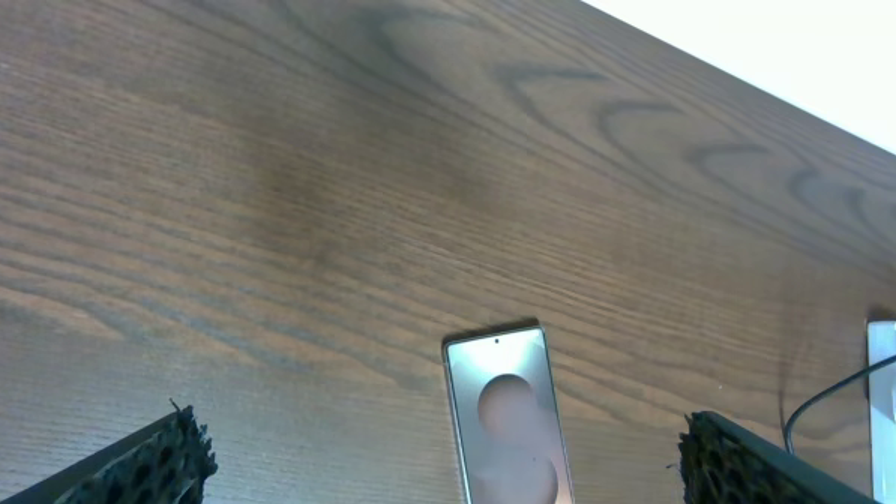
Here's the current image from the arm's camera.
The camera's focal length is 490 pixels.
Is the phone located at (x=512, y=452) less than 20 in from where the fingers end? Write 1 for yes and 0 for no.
1
